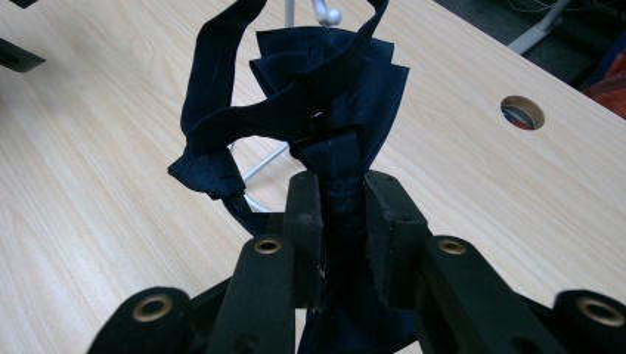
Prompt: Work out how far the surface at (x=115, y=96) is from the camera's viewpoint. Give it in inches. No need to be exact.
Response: 13 inches

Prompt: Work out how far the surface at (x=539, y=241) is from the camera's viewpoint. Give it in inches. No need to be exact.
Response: 11 inches

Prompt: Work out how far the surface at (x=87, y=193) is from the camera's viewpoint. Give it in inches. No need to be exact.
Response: 11 inches

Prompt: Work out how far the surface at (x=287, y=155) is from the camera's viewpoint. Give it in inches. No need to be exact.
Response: 12 inches

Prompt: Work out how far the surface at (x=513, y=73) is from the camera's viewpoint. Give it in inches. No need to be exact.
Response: 15 inches

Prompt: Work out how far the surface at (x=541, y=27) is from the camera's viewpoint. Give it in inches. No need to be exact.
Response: 54 inches

